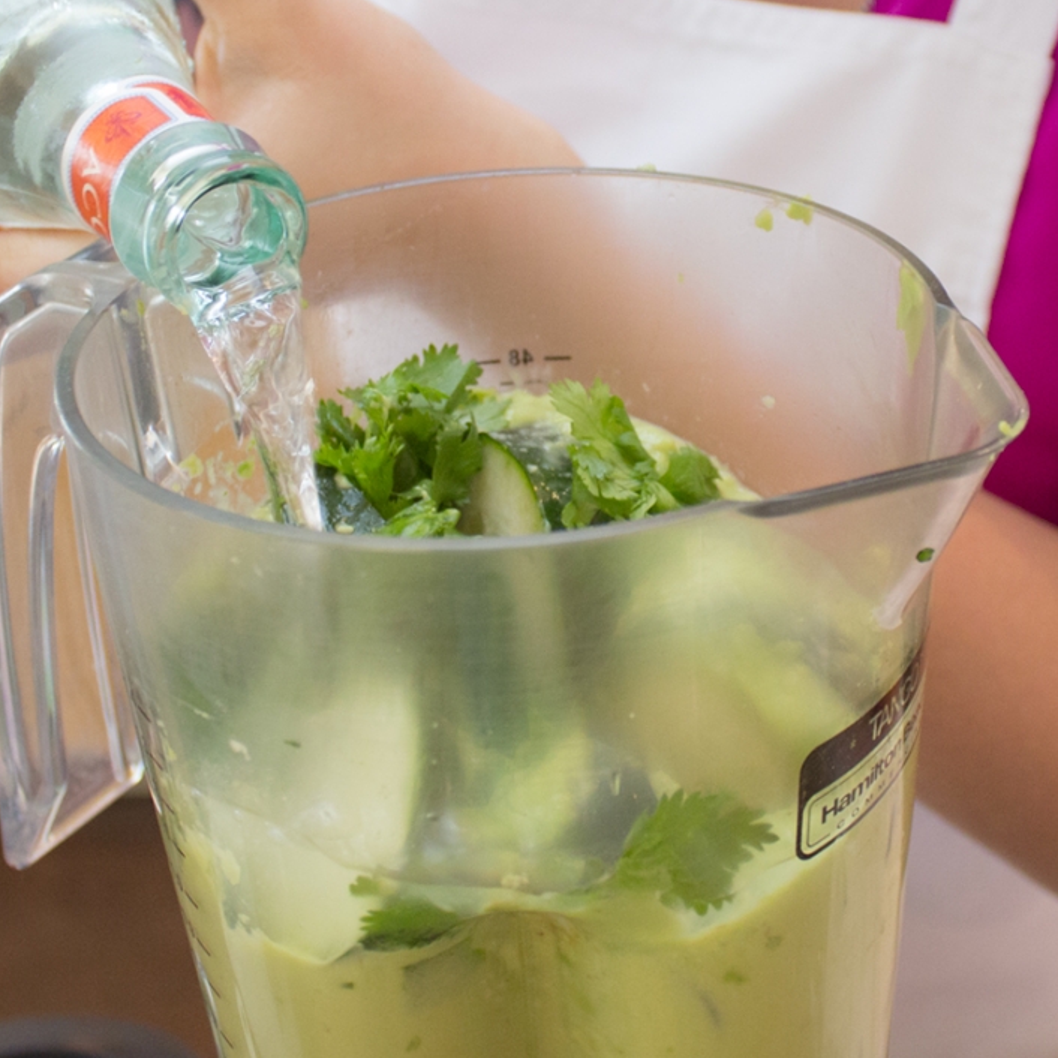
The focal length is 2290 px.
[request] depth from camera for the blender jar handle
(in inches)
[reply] about 16.0 inches
